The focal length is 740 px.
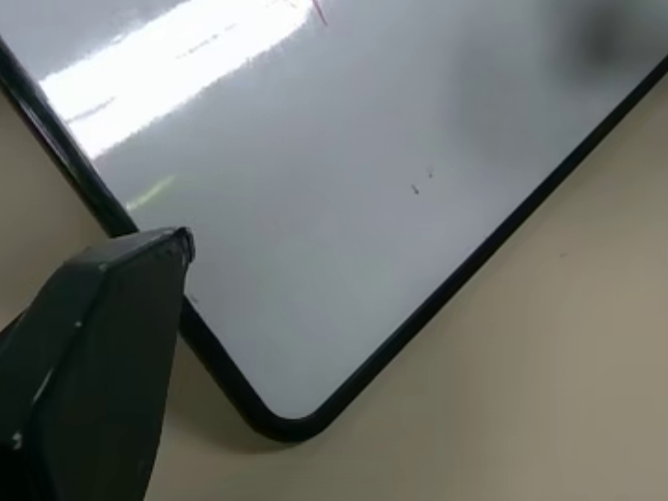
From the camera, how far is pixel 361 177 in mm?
183

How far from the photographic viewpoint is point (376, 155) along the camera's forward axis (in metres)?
0.19

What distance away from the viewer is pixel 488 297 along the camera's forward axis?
205 mm

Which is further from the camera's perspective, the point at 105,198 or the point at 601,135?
the point at 601,135

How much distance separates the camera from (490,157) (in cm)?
20.4

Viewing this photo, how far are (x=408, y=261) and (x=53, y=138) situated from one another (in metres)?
0.09

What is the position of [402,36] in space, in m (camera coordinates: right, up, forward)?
(0.019, 0.058, 0.193)

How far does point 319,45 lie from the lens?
0.18 meters

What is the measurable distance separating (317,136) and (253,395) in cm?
6.2

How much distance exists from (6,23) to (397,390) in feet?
0.40

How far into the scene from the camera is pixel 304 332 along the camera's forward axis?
0.17 m

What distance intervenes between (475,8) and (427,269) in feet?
0.26

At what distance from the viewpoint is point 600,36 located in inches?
9.08

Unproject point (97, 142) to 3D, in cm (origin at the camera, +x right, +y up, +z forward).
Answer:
(-4.9, 2.3, 15.3)

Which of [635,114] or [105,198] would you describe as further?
[635,114]

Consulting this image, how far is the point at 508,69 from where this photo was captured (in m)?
0.21

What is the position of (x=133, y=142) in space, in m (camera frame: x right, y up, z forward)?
(-0.042, 0.023, 0.157)

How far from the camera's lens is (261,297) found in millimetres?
167

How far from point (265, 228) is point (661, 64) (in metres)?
0.16

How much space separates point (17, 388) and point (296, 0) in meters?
0.14

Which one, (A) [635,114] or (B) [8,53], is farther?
(A) [635,114]
